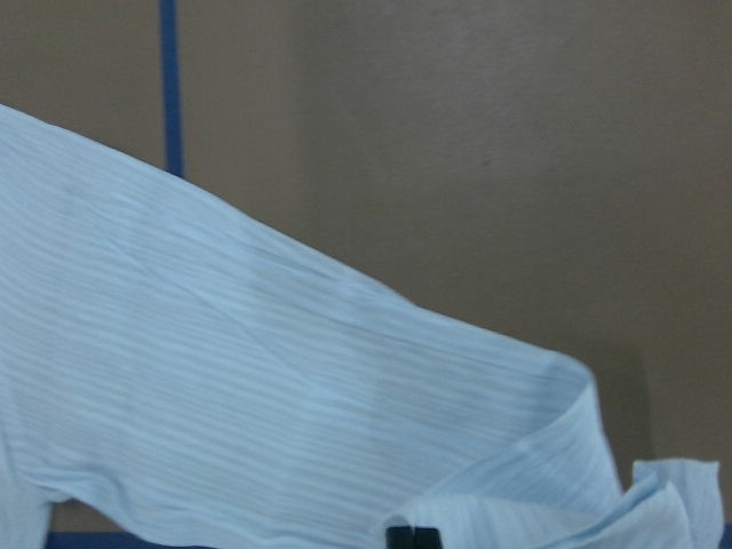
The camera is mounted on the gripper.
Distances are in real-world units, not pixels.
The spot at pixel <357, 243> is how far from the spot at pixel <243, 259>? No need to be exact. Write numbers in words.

six centimetres

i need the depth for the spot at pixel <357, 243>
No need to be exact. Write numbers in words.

twenty-five centimetres

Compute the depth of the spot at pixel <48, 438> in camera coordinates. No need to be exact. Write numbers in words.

twenty-seven centimetres

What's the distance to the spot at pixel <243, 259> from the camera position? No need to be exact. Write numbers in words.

twenty-six centimetres

